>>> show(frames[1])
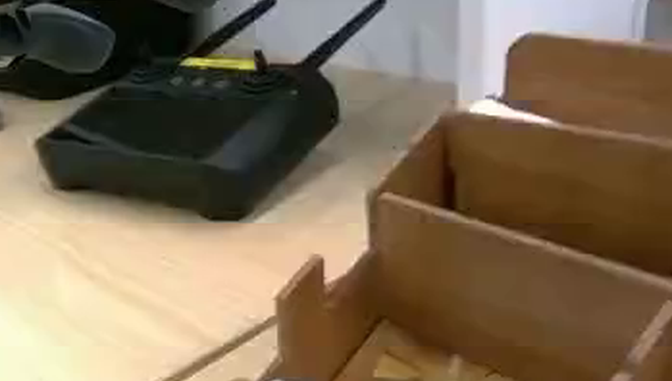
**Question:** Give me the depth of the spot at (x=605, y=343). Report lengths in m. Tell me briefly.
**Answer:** Around 0.245 m.

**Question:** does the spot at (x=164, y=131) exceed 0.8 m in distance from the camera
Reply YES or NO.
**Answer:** NO

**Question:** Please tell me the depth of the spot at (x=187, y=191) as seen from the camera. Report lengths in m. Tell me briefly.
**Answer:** Approximately 0.509 m.

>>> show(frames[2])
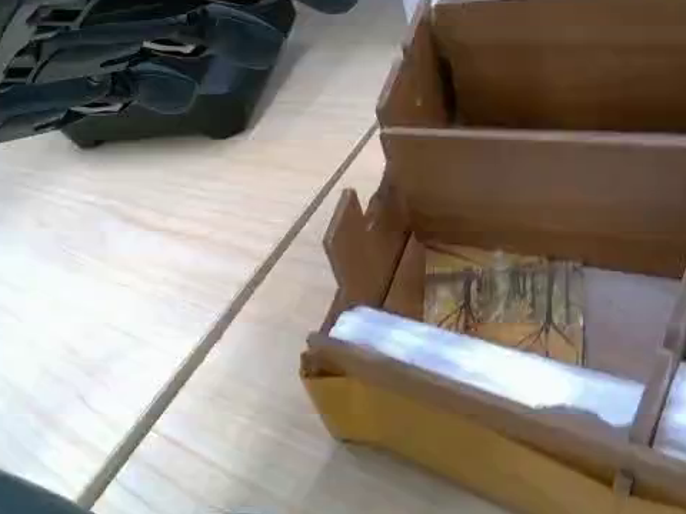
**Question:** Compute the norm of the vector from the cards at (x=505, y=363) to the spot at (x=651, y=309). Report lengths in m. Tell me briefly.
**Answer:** 0.051 m

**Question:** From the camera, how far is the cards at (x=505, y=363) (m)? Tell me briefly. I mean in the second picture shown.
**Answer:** Looks like 0.191 m.

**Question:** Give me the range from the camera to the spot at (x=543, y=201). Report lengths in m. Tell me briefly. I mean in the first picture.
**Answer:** Depth: 0.293 m.

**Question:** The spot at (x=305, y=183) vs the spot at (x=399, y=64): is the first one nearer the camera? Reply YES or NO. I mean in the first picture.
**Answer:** YES

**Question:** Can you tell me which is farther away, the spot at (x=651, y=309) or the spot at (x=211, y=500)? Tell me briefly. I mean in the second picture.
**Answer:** The spot at (x=211, y=500) is more distant.

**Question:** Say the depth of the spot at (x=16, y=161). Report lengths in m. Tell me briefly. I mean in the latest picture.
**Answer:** Maybe 0.519 m.

